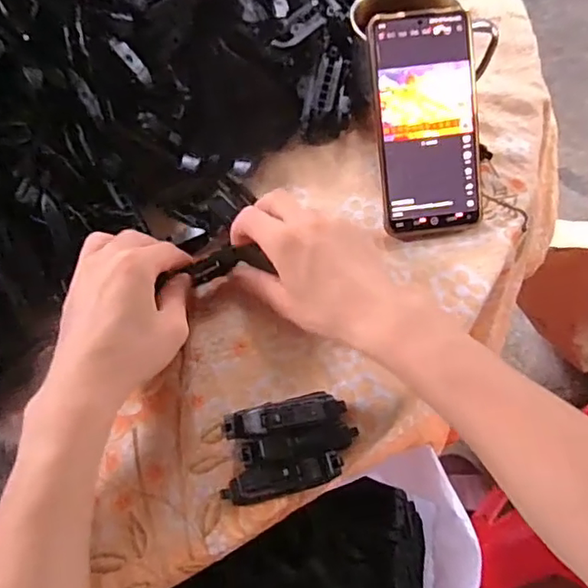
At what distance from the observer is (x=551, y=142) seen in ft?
2.115

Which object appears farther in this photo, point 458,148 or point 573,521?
point 458,148

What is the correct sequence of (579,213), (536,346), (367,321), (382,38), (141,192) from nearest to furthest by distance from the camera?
(367,321)
(382,38)
(141,192)
(536,346)
(579,213)

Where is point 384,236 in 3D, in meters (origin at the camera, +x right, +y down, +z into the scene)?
(0.072, -0.046, 0.445)

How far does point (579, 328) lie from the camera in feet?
3.129

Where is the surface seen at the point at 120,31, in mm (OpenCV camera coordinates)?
(-134, -203, 432)

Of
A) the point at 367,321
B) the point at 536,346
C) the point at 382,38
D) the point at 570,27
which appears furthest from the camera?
the point at 570,27

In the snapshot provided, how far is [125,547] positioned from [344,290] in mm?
205

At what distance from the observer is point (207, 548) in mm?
335

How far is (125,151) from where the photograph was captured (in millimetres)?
448

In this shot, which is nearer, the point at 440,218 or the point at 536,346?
the point at 440,218

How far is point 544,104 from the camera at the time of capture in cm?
52.2

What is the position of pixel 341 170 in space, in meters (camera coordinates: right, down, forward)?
(0.042, -0.108, 0.488)

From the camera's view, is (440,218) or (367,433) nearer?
(367,433)

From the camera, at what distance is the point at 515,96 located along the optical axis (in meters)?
0.518

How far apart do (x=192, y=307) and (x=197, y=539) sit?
0.531ft

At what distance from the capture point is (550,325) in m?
0.947

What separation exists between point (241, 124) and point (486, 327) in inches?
11.75

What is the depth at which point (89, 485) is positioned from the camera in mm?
315

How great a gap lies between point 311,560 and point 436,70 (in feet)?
1.495

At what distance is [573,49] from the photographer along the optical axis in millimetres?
1622

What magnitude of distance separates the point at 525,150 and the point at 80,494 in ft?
1.437

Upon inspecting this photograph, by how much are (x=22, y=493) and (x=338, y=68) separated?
0.398 m
